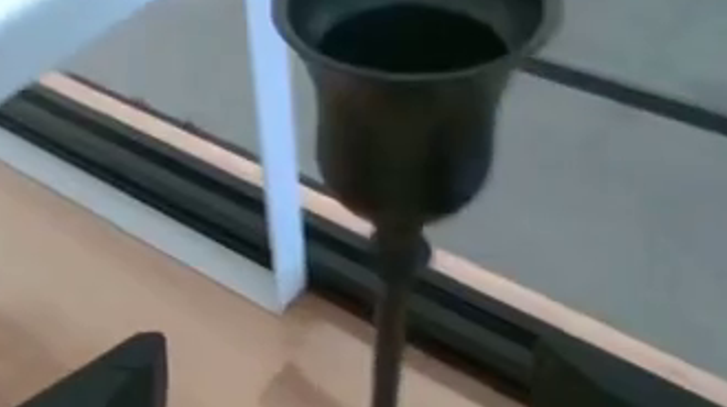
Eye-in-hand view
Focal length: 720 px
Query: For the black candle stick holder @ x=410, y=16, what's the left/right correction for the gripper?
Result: 0.6 cm right
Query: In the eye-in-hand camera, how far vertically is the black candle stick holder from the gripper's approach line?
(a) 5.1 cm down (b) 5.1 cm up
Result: b
